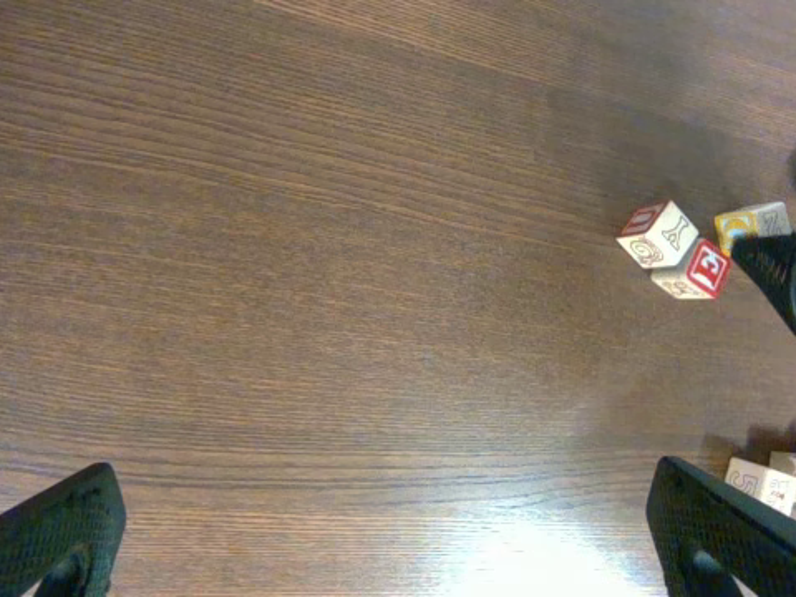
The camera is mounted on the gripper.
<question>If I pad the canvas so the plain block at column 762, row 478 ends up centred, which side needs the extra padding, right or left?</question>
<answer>Right.</answer>
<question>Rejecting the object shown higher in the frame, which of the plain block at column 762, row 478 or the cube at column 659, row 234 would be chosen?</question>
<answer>The plain block.</answer>
